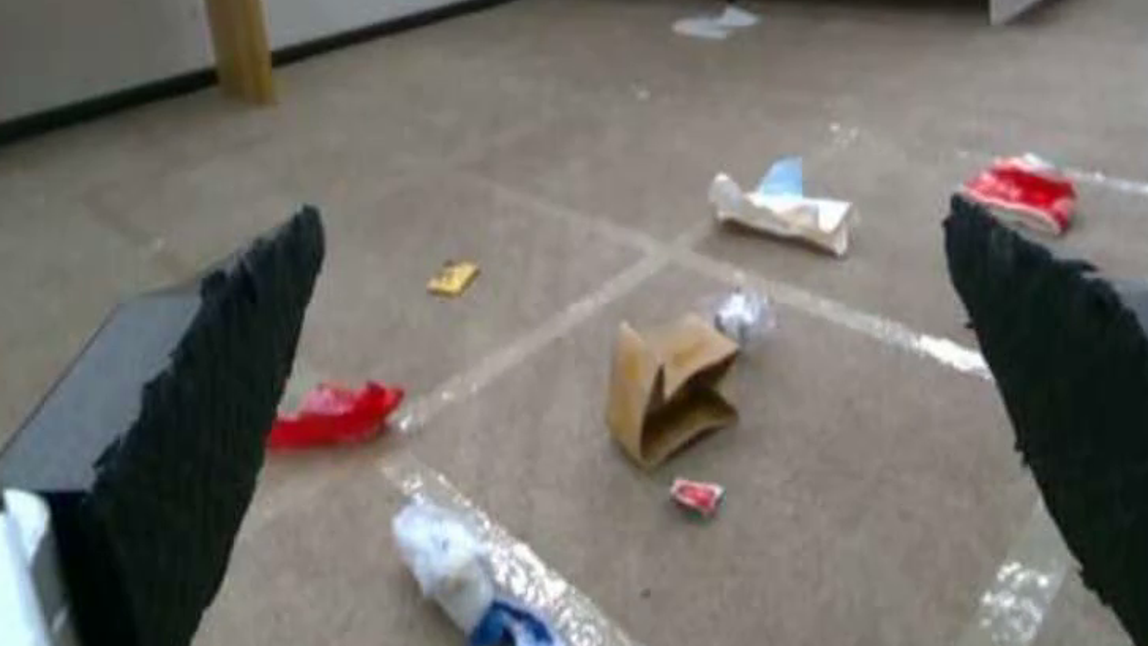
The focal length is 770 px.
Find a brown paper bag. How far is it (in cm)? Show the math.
Pixel: (667, 395)
Edge pixels: (609, 390), (724, 393)
Span in the image = sqrt((724 - 609)**2 + (393 - 390)**2) = 115 px
True span ~ 13.3 cm
Distance from the camera = focal length * true span / span in the image = 770 * 13.3 / 115 = 89.1 cm
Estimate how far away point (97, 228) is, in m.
1.583
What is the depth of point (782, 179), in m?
1.335
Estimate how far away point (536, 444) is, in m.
0.857
